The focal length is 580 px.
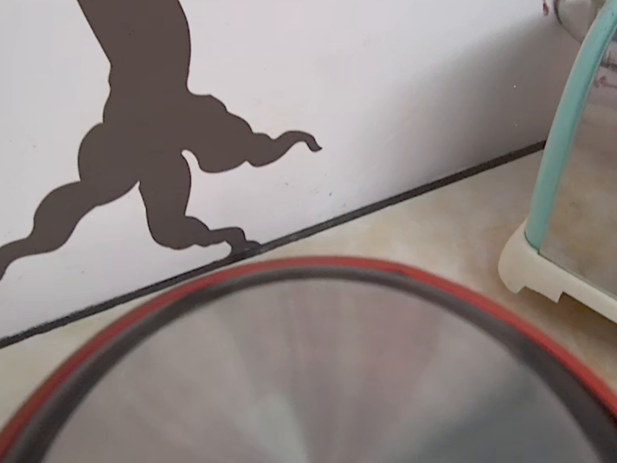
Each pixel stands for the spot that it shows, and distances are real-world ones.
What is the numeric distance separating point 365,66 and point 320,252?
0.130 meters

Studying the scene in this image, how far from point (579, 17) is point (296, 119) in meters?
0.258

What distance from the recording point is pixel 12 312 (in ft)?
1.234

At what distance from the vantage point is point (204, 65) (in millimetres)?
358

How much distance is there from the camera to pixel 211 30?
1.143ft

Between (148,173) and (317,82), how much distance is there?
0.130 meters

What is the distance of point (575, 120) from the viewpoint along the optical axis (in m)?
0.319

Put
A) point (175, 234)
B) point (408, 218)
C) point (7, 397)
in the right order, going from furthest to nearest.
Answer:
1. point (408, 218)
2. point (175, 234)
3. point (7, 397)

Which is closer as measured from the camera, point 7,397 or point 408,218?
point 7,397

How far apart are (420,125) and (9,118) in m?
0.302

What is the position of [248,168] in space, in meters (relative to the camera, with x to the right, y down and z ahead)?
(-0.042, -0.044, 0.414)

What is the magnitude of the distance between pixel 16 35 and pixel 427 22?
0.276 m

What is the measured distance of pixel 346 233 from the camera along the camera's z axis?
0.437 metres

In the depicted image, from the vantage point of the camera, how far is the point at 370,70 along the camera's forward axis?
422mm

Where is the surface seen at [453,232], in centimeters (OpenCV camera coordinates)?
(10.9, -0.1, 43.9)

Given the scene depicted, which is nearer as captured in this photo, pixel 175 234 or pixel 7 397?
pixel 7 397

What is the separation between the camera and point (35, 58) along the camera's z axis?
309 mm

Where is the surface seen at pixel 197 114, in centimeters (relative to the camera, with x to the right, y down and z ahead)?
(-7.2, -7.2, 37.4)

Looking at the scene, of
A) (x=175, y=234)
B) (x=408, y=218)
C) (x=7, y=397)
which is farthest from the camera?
(x=408, y=218)

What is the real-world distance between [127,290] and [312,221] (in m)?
0.150

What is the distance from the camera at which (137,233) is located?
395 mm

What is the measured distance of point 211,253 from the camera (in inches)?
17.03
